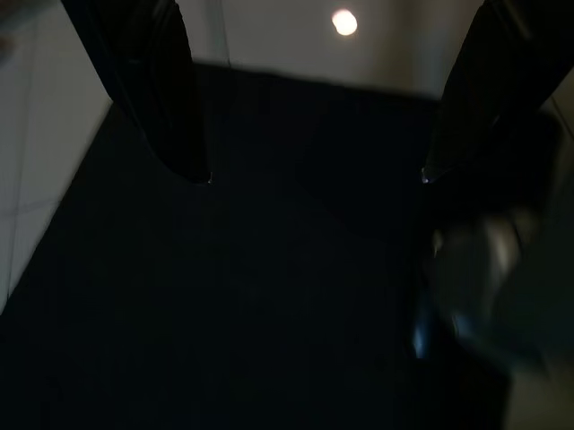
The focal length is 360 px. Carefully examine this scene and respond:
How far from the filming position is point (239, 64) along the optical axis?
839 millimetres

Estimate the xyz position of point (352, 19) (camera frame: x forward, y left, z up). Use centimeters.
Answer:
(85.1, -15.2, 48.7)

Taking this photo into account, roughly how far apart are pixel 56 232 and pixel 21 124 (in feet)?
1.115

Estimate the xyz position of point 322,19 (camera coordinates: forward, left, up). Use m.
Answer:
(0.875, -0.083, 0.501)

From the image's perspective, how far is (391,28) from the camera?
2.767 feet

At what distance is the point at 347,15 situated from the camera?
85.5 cm

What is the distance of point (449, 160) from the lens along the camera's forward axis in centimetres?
9.5

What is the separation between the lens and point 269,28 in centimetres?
86.6

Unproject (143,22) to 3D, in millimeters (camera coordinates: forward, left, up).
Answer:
(67, 28, 38)

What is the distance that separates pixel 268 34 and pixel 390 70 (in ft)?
1.006

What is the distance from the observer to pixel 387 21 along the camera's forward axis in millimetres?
853

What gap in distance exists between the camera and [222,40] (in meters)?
0.870

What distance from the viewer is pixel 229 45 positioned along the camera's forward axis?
34.01 inches

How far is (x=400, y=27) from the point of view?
83.3 centimetres
